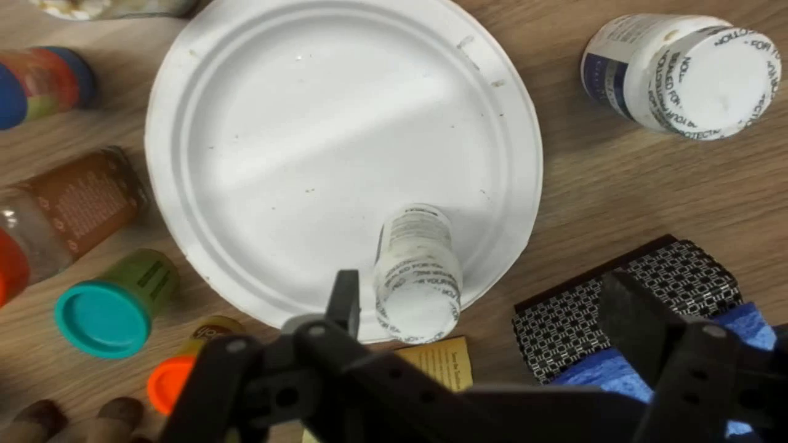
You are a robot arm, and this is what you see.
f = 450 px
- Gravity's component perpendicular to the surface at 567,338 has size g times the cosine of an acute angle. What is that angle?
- 85°
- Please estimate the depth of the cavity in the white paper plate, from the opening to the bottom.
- 2 centimetres
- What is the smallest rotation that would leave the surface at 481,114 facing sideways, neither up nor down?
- 60°
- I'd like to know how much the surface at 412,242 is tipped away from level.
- 89°
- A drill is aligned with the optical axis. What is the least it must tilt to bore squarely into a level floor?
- 26°
